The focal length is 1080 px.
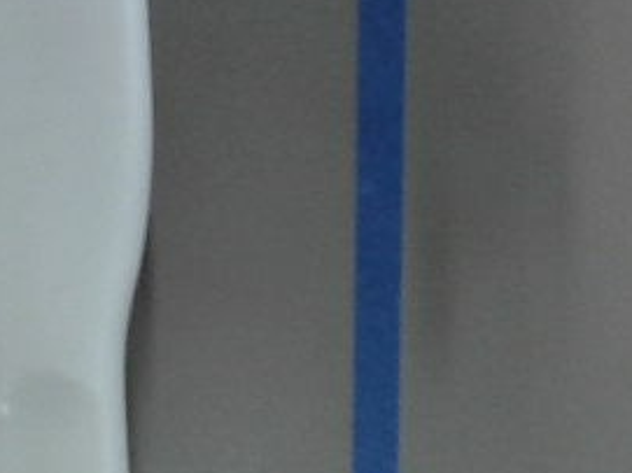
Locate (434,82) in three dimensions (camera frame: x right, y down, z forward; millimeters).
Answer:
(25, -32, 231)

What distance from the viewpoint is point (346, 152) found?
230 millimetres

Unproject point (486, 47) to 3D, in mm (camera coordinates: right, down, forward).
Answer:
(35, -40, 232)

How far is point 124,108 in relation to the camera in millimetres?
168

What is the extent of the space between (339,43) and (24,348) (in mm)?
100

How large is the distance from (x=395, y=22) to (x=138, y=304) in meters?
0.08

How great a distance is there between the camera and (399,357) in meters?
0.24

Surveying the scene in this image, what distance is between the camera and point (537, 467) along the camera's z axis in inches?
9.60

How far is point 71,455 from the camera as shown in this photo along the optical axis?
0.533 feet

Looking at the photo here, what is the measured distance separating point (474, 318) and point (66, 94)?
11.0 cm

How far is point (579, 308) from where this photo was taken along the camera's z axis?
0.24 metres

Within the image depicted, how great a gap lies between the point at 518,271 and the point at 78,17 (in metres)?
0.12

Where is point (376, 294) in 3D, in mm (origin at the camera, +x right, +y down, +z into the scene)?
(13, 12, 234)

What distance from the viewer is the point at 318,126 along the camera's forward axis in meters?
0.23

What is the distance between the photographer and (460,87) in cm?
23.2

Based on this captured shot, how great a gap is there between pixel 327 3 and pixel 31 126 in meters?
0.08

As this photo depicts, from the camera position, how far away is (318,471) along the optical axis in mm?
236

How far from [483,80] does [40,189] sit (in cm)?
10.6
